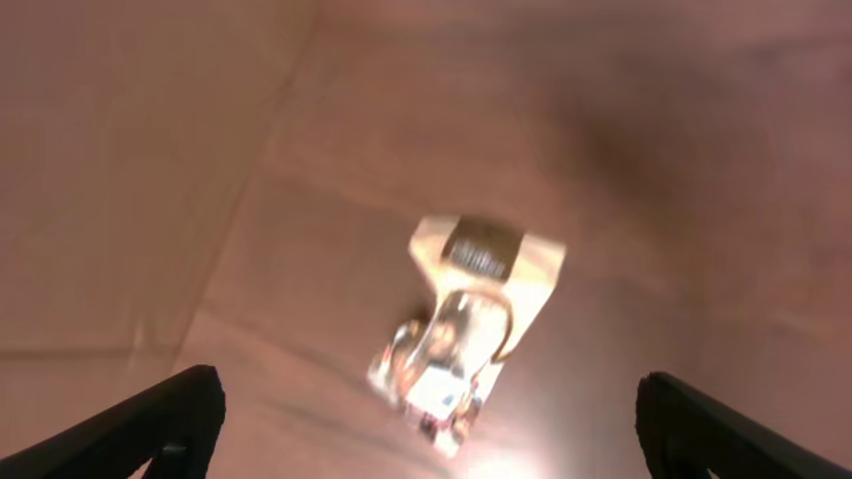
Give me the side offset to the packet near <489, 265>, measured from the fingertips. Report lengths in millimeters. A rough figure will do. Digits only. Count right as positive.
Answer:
59
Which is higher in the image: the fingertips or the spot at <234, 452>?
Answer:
the fingertips
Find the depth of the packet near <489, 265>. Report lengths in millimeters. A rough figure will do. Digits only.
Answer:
423
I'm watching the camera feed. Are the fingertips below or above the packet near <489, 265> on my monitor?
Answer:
below
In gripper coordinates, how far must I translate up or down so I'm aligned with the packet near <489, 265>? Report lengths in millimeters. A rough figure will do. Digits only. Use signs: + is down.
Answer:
135
